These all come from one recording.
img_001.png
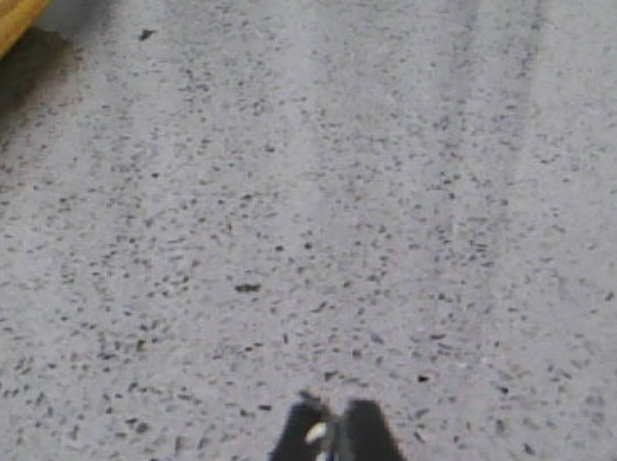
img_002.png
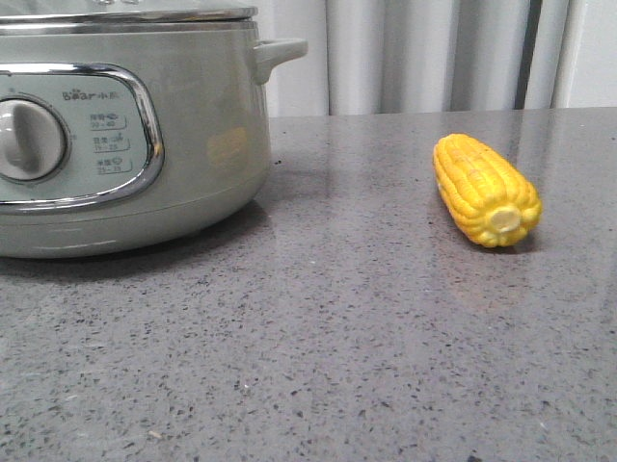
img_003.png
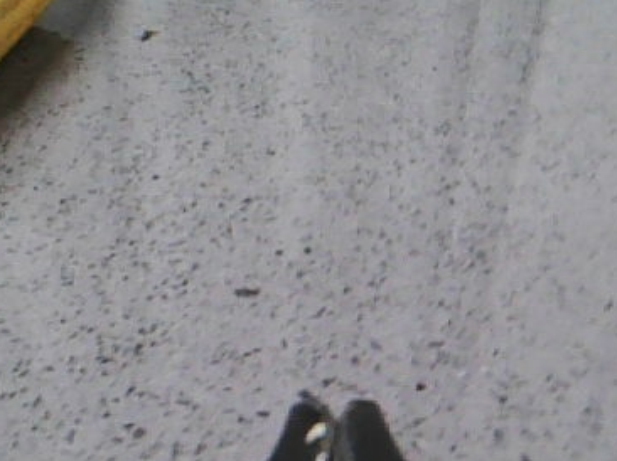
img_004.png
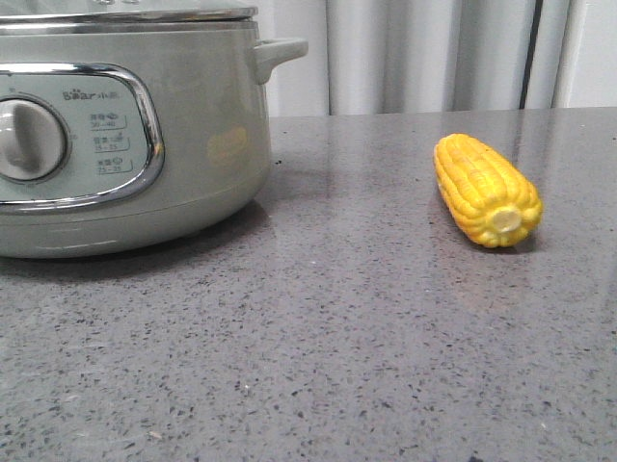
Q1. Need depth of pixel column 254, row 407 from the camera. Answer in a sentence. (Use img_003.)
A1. That's 17.4 cm.

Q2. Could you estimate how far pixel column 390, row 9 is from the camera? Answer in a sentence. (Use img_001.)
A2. I'd estimate 34.7 cm.

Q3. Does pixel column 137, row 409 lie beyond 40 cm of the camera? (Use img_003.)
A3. No

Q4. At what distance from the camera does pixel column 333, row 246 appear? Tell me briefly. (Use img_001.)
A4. Close to 21.8 cm.

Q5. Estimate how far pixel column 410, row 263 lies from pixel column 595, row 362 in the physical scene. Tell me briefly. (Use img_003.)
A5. Around 5.3 cm, point to point.

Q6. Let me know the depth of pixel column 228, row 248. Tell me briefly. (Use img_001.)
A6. 21.7 cm, roughly.

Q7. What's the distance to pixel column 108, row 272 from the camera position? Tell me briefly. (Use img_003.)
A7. 20.8 cm.

